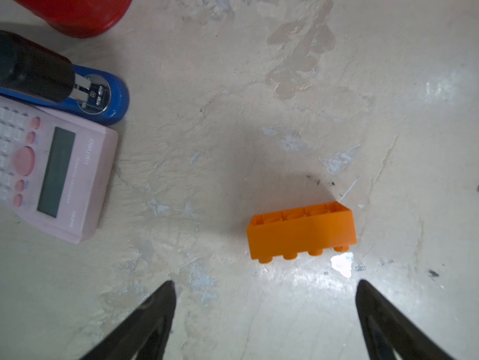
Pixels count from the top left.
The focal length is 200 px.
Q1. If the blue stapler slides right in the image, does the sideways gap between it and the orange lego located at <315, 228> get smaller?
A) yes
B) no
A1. A

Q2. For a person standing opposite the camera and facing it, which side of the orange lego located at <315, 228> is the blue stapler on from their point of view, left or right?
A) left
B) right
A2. B

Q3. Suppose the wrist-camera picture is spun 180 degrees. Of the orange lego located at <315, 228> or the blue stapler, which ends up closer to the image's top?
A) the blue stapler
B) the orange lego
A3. B

